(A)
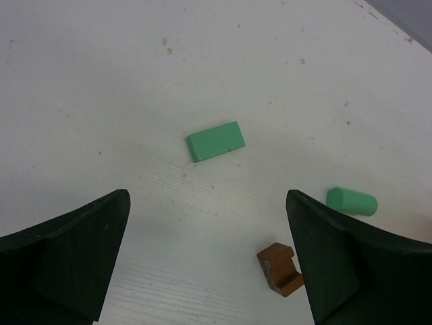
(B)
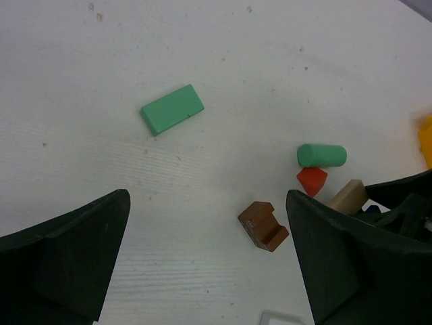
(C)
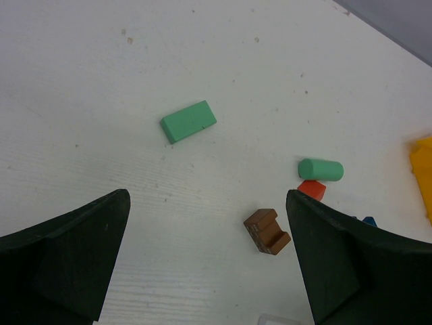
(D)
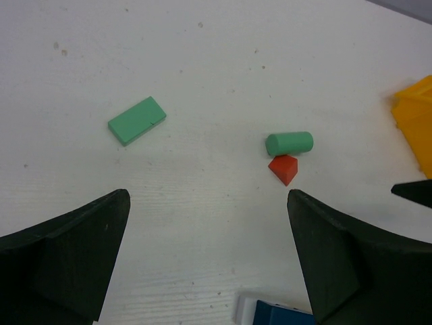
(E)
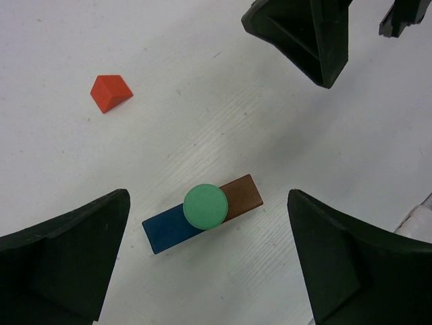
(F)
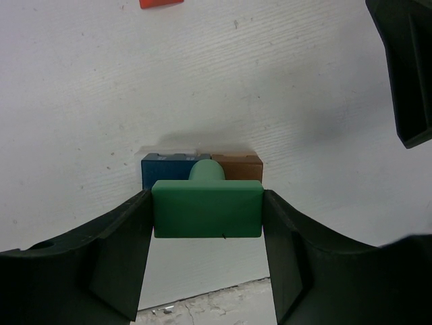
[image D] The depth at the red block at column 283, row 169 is 13.7 inches.
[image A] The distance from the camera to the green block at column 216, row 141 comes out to 11.1 inches.
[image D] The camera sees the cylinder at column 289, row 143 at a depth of 13.6 inches.
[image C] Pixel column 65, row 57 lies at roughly 10.3 inches from the camera.
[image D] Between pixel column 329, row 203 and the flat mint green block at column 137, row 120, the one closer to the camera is the flat mint green block at column 137, row 120.
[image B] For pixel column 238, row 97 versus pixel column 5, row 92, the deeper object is pixel column 238, row 97.
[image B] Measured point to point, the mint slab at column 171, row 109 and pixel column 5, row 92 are 5.4 inches apart.
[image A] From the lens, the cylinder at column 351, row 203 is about 12.9 inches away.
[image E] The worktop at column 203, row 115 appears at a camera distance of 12.0 inches.
